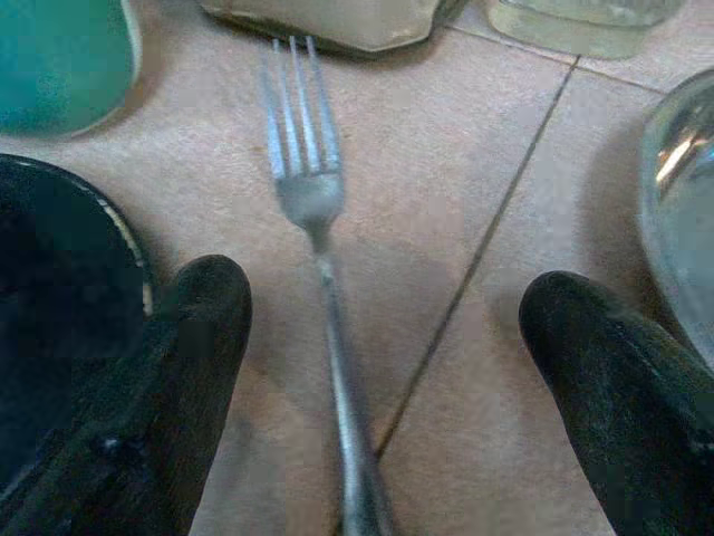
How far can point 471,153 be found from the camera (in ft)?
0.508

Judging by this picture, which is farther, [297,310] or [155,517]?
[297,310]

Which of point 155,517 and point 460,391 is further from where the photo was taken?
point 460,391

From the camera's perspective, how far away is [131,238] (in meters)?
0.122

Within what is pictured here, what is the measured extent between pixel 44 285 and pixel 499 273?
124mm

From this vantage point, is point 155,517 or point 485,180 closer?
point 155,517

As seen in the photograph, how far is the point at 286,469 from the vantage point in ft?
0.339

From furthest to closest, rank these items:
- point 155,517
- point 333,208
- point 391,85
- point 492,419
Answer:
1. point 391,85
2. point 333,208
3. point 492,419
4. point 155,517

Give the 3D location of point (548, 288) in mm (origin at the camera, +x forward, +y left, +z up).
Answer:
(97, -41, -5)

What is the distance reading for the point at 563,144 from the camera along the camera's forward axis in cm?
15.6

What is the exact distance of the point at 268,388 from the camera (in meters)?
0.113

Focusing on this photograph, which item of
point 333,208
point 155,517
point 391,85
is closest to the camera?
point 155,517

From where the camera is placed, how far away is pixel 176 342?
0.067 m

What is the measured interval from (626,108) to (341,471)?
6.31 inches

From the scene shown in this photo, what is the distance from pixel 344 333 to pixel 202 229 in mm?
57

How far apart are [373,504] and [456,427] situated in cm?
2.7

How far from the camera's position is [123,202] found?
5.69 inches

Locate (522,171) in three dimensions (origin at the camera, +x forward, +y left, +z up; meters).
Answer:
(0.150, -0.054, 0.032)

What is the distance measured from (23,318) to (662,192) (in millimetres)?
164

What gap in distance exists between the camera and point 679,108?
0.412 feet

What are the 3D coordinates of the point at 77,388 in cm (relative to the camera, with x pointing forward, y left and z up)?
(10.4, 6.6, -2.8)

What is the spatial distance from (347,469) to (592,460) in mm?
53

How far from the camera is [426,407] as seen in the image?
0.111m
